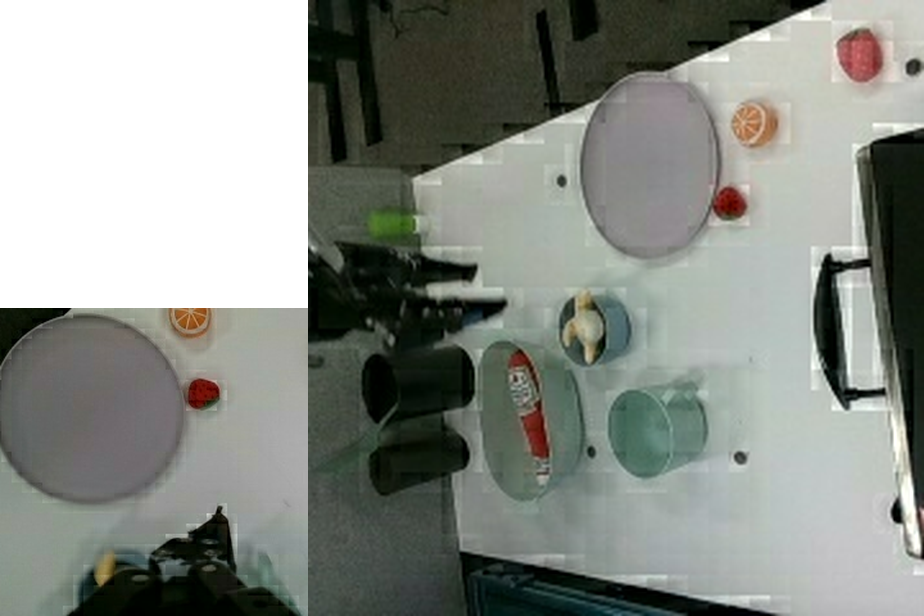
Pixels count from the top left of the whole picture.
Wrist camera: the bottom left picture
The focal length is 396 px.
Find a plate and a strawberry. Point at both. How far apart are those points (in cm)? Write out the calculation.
Plate: pixel (86, 407), depth ≈ 52.0 cm
Strawberry: pixel (203, 393), depth ≈ 53.6 cm
Offset across the image ≈ 15.4 cm
Depth offset = 53.6 - 52.0 = 1.6 cm
Distance = sqrt(offset across the image^2 + depth offset^2) = sqrt(15.4^2 + 1.6^2) = 15.5 cm
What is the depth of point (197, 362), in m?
0.55
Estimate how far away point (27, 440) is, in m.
0.52
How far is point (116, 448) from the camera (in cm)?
53.7
